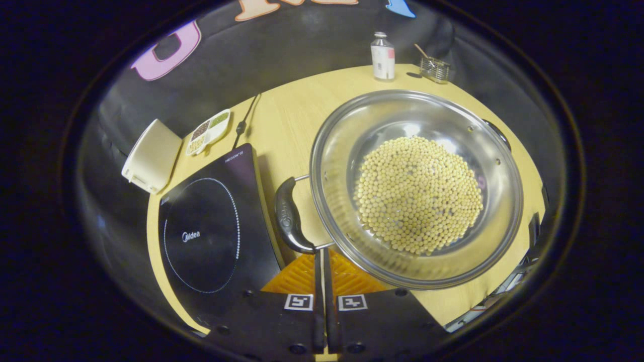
[request] The surface at (377, 113) and the steel pot at (352, 136): distance?
[reply] The distance is about 5.9cm.
[request] how far between the surface at (272, 270) and the bench at (287, 120)
[reply] Around 30.7cm, point to point.
[request] Tell me the distance from the viewpoint to the bench at (287, 120).
[reply] 31.0cm, roughly.
[request] So how far away from us is the surface at (377, 113) in this picture?
[reply] Around 20.2cm.
